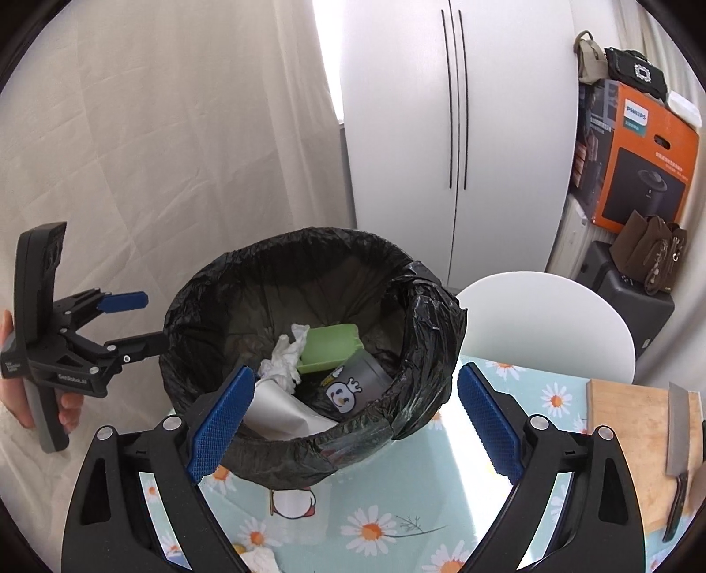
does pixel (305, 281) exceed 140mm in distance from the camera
Yes
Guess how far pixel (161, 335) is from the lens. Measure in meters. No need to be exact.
0.16m
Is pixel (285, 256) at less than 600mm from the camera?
Yes
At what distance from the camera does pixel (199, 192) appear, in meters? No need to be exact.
0.53m
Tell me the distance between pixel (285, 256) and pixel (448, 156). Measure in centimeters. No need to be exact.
96cm
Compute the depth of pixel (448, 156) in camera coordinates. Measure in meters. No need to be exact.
0.96m
